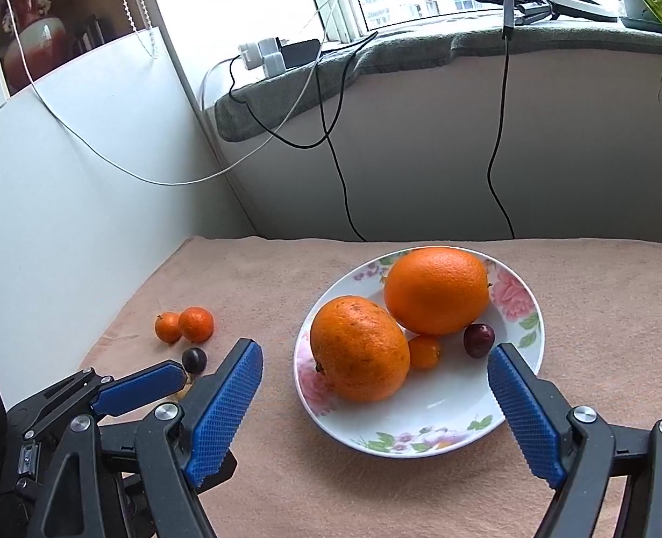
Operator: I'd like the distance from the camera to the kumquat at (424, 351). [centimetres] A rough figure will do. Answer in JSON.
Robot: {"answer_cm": 21}
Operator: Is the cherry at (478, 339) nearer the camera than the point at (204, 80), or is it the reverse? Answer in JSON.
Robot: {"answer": "cherry at (478, 339)"}
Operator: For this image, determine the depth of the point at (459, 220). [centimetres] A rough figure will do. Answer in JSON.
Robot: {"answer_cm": 44}
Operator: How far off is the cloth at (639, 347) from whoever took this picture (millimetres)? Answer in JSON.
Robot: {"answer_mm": 155}
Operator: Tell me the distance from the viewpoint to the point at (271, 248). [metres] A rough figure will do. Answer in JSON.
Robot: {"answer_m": 0.43}
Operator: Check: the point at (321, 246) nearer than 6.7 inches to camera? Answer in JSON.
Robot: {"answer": false}
